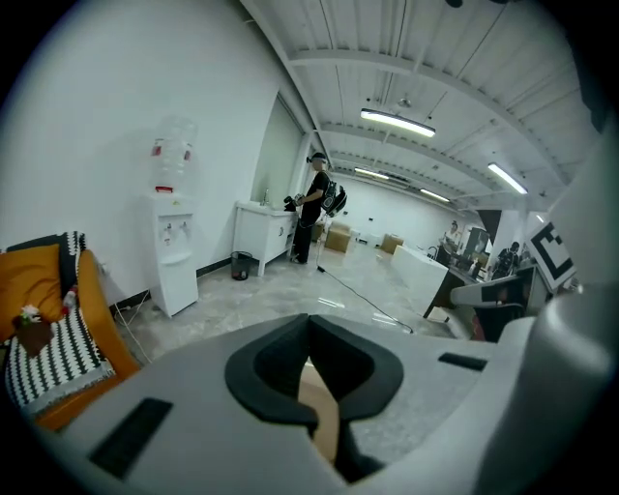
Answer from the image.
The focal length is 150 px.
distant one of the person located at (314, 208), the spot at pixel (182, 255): person located at (314, 208)
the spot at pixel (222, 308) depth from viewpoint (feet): 3
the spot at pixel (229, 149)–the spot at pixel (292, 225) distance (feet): 4
